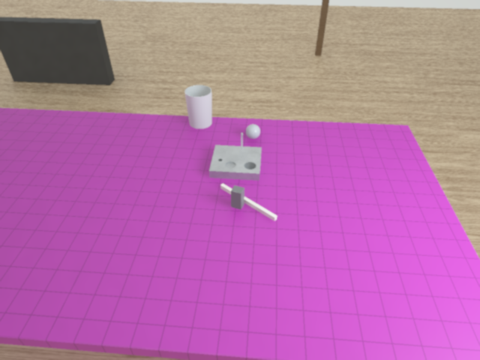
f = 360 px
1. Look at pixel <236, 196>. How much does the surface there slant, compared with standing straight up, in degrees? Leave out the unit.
1
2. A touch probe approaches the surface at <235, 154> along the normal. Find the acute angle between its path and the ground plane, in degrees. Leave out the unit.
90
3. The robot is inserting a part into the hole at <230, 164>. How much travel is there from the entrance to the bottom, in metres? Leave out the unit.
0.005
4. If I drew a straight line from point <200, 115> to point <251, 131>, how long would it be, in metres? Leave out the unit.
0.167
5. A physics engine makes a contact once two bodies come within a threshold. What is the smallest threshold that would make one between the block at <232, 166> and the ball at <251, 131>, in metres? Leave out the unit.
0.060
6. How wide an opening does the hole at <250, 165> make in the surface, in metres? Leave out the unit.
0.031
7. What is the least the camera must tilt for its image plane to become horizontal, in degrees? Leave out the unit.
50
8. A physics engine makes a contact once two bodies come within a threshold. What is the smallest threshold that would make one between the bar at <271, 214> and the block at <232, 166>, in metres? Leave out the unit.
0.032
